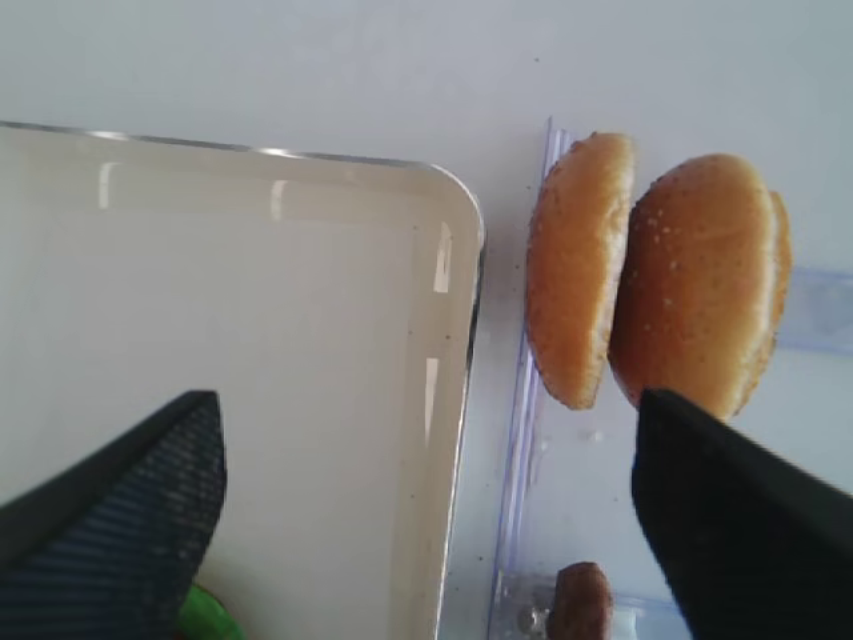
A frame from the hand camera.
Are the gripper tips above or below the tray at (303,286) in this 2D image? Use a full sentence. In the 2D image, the gripper tips are below the tray at (303,286).
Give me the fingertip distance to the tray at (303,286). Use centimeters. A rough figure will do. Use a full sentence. From the fingertips, the distance to the tray at (303,286) comes to 18 cm.
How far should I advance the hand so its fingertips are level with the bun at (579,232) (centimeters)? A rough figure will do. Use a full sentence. For the fingertips to be even with the bun at (579,232), the arm must advance 7 cm.
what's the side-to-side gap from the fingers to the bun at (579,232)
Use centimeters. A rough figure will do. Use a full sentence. Relative to the jaws, the side-to-side position of the bun at (579,232) is 4 cm right.
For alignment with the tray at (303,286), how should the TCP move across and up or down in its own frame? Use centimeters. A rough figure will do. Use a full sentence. Aligning the claw with the tray at (303,286) in gripper coordinates takes 6 cm left and 3 cm down.
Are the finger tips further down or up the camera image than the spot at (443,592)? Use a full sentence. In the camera image, the finger tips appear further up.
